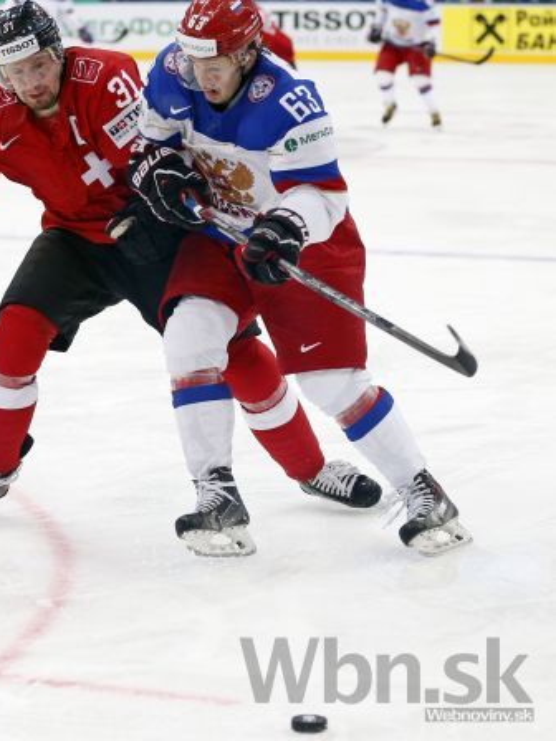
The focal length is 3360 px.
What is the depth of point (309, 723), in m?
4.320
